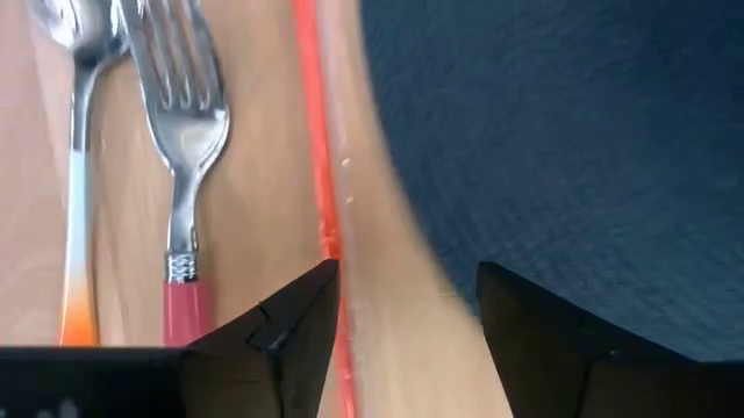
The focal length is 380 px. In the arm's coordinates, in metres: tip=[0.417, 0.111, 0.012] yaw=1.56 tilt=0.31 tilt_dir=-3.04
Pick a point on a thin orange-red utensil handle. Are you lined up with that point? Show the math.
Thin orange-red utensil handle: at (315, 139)
Going straight down, the gripper lands at: (407, 265)
Gap right in the image ~ -0.030 m
Gap up in the image ~ 0.043 m
Image right, in the arm's axes = (cos(yaw), sin(yaw)) = (cos(1.56), sin(1.56)) = (0.011, 1.000)
Image up, in the arm's axes = (-sin(yaw), cos(yaw)) = (-1.000, 0.011)
Move = gap right * image right + gap up * image up = -0.030 * (0.011, 1.000) + 0.043 * (-1.000, 0.011) = (-0.043, -0.030) m
New position = tip + move = (0.417, 0.111) + (-0.043, -0.030) = (0.374, 0.081) m
Length of the move = sqrt((-0.043)**2 + (-0.030)**2) = 0.052 m
Lined up (within 0.02 m)? 0.052 >= 0.02, so no
